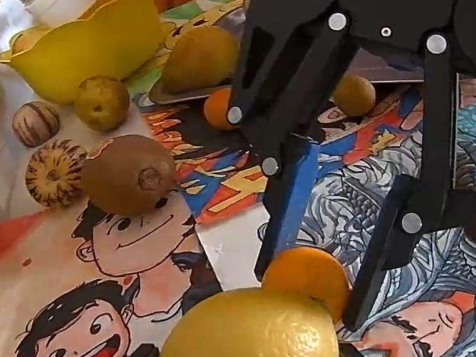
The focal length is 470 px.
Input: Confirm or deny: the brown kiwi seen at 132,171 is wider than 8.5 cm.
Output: no
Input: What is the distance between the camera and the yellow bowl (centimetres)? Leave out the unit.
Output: 44.0
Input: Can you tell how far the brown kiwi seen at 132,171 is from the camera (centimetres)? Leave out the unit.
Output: 26.2
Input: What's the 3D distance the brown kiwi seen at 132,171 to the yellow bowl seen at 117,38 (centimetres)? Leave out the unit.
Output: 25.7
